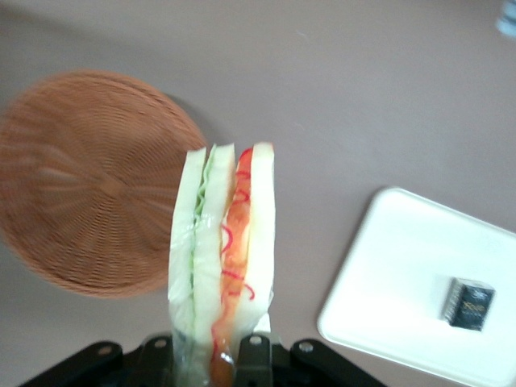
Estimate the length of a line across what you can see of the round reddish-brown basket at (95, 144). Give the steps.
Actual size ≈ 28.4 cm
Edges: (59, 285), (119, 74)
Size in the image = sqrt((119 - 59)^2 + (285 - 74)^2) = 219 px
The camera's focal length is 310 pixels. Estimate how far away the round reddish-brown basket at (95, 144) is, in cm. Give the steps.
Depth = focal length * actual size / size in the image = 310 * 28.4 / 219 = 40.2 cm
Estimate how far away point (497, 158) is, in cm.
46.6
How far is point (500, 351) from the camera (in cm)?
52.0
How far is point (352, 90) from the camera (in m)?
0.440
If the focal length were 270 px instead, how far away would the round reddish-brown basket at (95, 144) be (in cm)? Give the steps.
Depth = focal length * actual size / size in the image = 270 * 28.4 / 219 = 35.0 cm
